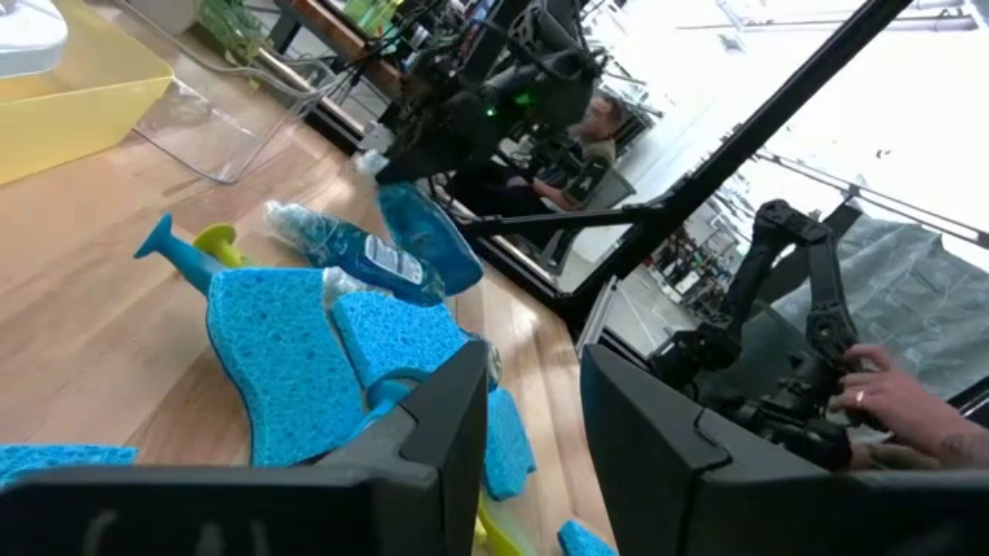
(1) Using a heat-style depth colormap where near is light and far is dark, would the blue sponge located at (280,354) or the soap bottle located at (424,230) be the darker patch? Answer the soap bottle located at (424,230) or the blue sponge.
Solution: the soap bottle
(2) In standard image coordinates, where y grows downward, which of the blue sponge or the soap bottle located at (424,230) has the smaller y value?
Solution: the soap bottle
(3) To measure how far the blue sponge is from the gripper, holding the tape's zero end at the blue sponge, which way would the tape run as seen from the camera, right or left?
Solution: right
(4) If a grasp were aimed at the exact centre of this view, on which side of the blue sponge would the gripper close, right or left?
Solution: right
